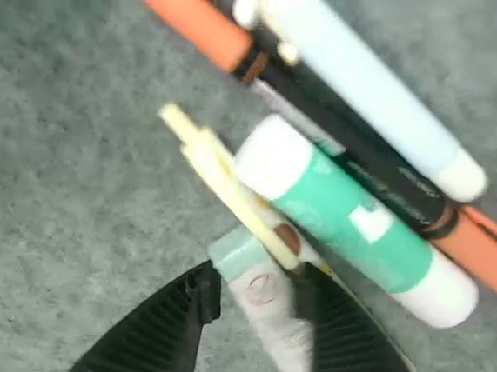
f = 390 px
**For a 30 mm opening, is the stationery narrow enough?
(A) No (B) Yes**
B

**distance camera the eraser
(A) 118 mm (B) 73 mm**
A

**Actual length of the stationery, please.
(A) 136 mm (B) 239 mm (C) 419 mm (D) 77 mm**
D

